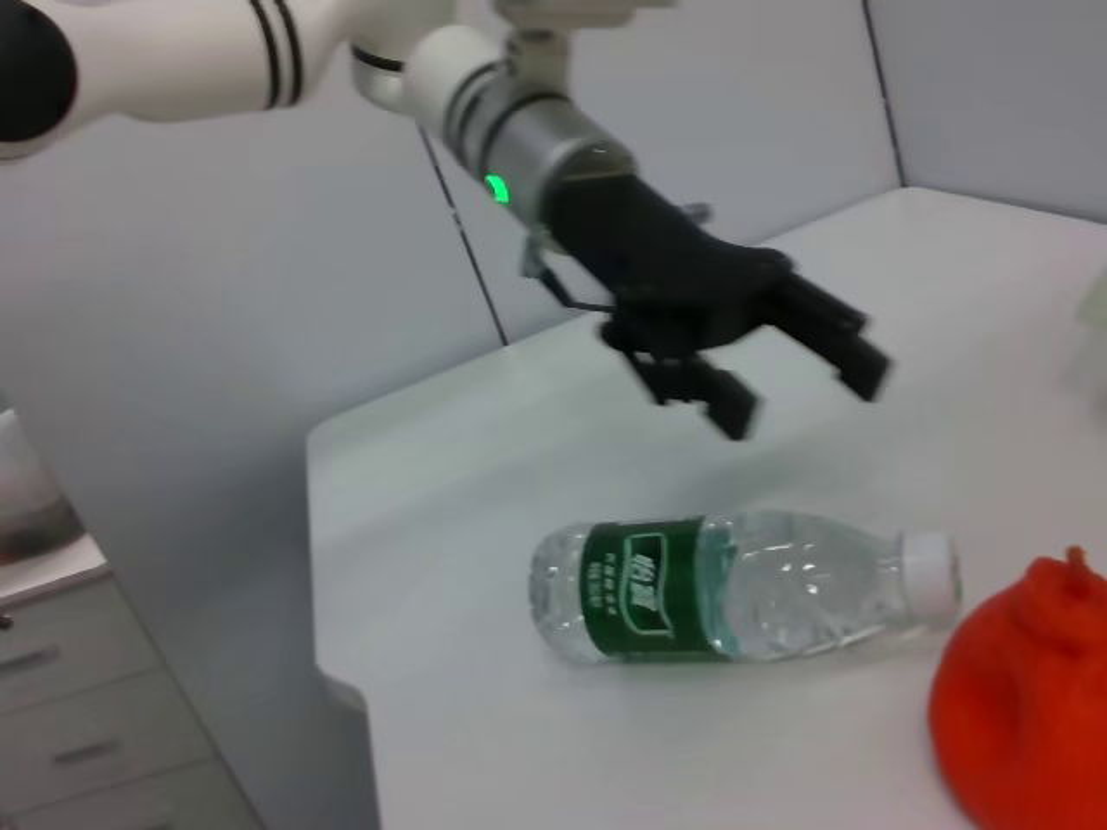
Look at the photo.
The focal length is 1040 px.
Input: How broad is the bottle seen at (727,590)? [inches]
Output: 2.4 inches.
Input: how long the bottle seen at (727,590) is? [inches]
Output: 7.1 inches.
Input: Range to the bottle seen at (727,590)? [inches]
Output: 16.5 inches.
